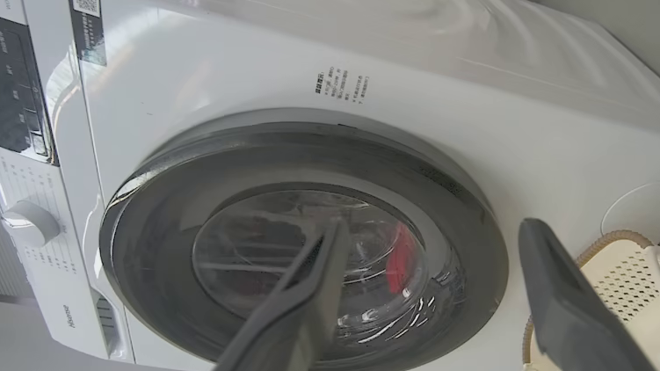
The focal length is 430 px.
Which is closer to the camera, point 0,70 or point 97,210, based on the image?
point 0,70

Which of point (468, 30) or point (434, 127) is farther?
point (468, 30)

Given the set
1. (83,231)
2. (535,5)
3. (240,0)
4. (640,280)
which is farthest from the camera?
(535,5)

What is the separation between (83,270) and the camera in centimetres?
61.6

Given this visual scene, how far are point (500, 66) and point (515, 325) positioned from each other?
39.7 cm

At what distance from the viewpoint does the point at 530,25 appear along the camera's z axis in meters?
0.580

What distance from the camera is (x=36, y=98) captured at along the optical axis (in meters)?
0.456

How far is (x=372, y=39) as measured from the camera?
1.339 feet

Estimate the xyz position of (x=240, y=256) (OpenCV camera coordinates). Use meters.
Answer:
(-0.117, 0.095, 0.617)

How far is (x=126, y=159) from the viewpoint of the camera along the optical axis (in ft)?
1.588

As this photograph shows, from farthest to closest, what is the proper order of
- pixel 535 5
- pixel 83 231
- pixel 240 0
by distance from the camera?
pixel 535 5 > pixel 83 231 > pixel 240 0

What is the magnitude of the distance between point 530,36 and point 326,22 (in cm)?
30.3

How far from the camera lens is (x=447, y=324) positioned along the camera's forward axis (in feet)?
1.902

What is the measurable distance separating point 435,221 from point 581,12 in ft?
2.174

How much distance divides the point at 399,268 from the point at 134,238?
33.1 centimetres

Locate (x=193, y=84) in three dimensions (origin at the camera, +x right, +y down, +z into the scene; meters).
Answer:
(-0.122, -0.092, 0.417)

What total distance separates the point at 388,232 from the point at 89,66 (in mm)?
389

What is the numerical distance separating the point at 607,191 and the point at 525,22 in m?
0.296

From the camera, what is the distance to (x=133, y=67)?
41.4 centimetres

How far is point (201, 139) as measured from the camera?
424 millimetres

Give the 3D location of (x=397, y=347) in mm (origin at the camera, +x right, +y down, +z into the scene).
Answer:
(99, 237, 629)

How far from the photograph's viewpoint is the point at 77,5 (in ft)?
1.267

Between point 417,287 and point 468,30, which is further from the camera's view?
point 417,287
